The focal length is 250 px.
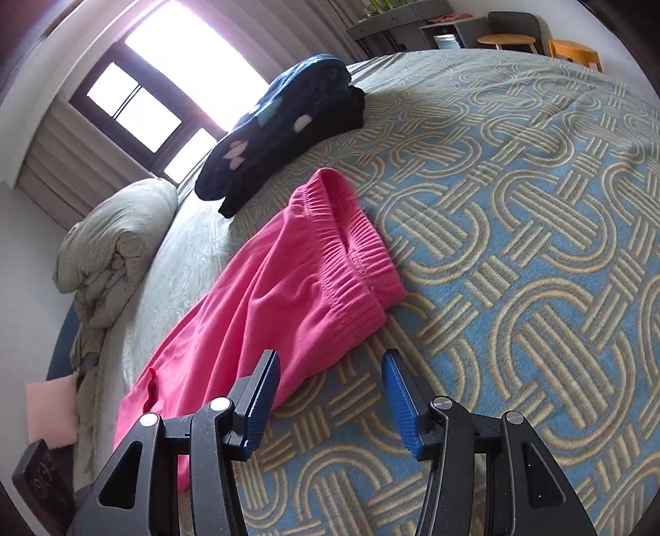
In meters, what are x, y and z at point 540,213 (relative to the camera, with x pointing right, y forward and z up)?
(0.122, 0.106, 0.044)

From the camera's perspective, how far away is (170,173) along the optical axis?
190.6cm

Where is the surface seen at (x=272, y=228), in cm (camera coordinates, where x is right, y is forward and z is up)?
(-5.0, 20.7, 5.2)

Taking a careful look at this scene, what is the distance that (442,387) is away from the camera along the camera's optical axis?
103 mm

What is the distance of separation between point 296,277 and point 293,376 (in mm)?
58

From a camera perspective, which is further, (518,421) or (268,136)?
(268,136)

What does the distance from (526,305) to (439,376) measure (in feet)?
0.182

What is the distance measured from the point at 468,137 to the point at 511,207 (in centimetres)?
9.4

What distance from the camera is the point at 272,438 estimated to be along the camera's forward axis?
0.143 metres

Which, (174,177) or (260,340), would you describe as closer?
(260,340)

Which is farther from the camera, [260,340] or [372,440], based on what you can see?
[260,340]

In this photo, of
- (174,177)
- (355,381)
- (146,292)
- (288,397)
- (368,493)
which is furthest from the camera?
(174,177)

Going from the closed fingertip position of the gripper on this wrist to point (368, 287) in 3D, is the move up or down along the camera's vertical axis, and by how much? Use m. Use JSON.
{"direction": "up", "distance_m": 0.038}

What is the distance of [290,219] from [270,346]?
8.6cm

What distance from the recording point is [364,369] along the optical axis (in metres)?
0.132

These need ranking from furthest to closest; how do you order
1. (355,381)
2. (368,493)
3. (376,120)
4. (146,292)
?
(146,292) > (376,120) > (355,381) > (368,493)

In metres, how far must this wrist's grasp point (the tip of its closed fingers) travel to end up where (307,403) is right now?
0.038

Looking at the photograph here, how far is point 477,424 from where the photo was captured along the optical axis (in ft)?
0.203

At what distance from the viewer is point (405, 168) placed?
19.3 cm

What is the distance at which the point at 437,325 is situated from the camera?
12.0 centimetres

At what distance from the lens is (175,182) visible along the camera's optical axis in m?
1.979

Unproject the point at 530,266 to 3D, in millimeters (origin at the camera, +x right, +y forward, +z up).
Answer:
(102, 101, 12)

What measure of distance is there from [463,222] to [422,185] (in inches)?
2.05

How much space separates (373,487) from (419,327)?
0.086 metres

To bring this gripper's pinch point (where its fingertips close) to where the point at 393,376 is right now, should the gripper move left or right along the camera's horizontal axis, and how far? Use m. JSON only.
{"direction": "right", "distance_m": 0.023}

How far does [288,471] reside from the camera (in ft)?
0.407

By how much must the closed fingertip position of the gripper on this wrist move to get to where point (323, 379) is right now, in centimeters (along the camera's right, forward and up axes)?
(-0.6, 1.5, -1.7)
